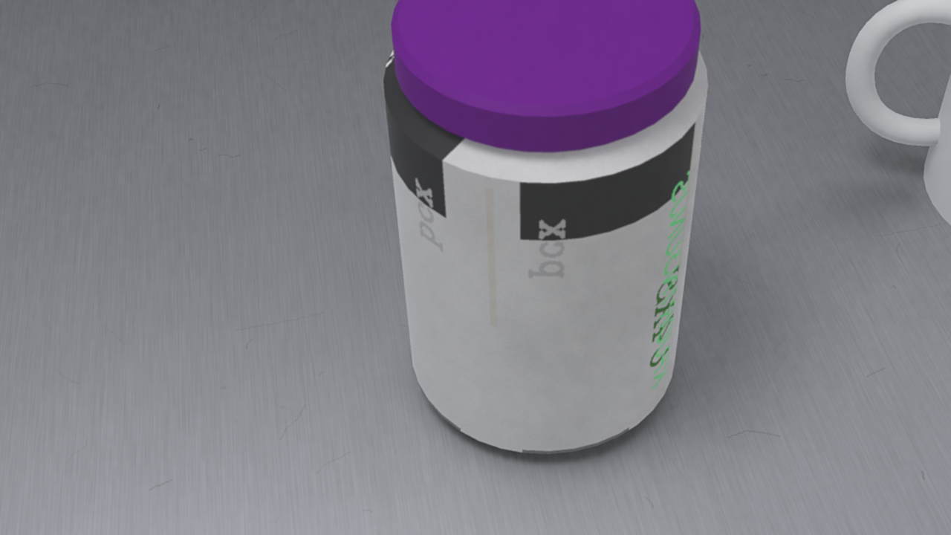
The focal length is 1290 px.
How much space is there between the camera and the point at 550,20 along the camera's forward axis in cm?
33.0

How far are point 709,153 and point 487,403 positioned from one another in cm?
16.9

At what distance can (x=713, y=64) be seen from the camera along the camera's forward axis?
541 mm

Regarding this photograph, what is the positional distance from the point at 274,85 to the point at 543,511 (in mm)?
238

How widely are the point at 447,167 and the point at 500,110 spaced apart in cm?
2.4

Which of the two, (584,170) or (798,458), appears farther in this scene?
(798,458)

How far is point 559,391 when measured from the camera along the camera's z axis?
1.231 feet

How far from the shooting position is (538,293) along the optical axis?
13.59 inches

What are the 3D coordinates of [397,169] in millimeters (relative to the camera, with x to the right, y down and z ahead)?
(-21, -27, 350)

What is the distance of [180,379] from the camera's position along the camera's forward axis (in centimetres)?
43.0

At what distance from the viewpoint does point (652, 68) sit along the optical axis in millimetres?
314

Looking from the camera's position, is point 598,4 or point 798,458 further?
point 798,458

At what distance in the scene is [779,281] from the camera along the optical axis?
1.485ft

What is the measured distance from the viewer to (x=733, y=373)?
42.4 cm

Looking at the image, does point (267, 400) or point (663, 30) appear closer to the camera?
point (663, 30)

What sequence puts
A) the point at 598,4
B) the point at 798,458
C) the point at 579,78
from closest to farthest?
the point at 579,78 → the point at 598,4 → the point at 798,458

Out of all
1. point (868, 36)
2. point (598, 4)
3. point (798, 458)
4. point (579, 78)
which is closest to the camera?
point (579, 78)

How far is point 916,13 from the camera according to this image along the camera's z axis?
17.08 inches

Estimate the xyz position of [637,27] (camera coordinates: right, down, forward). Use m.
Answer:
(0.041, -0.061, 0.327)

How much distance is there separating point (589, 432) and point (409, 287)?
7.1 cm

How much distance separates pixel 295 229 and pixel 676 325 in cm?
15.7

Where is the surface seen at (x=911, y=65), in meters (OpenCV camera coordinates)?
(0.182, -0.084, 0.536)
